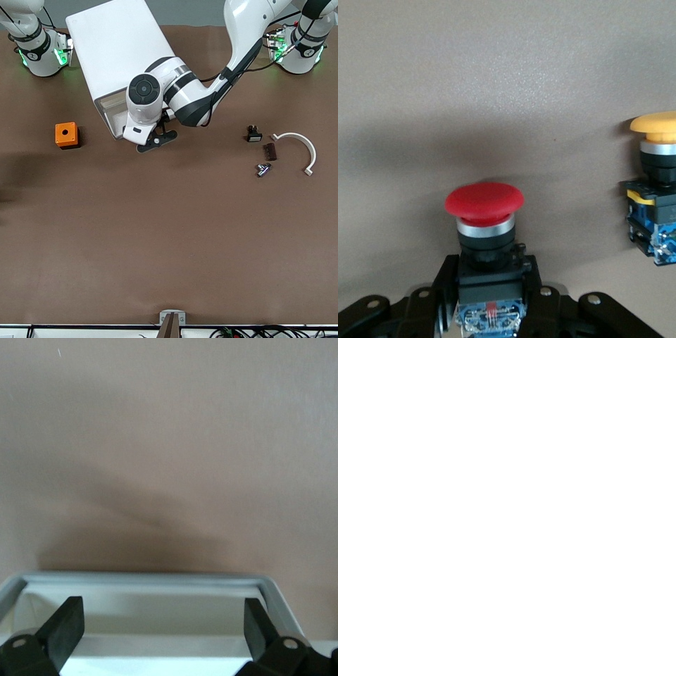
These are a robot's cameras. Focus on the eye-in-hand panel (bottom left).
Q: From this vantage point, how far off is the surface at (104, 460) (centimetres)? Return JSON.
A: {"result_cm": 26.2}
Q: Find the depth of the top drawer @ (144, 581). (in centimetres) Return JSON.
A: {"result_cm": 29.1}
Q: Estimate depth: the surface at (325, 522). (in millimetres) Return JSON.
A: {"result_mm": 271}
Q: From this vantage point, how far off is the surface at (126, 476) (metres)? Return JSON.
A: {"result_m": 0.267}
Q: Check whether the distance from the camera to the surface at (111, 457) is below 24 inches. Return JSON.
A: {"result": true}
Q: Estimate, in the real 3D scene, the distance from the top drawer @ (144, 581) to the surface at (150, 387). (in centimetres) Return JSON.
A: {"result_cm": 19.0}
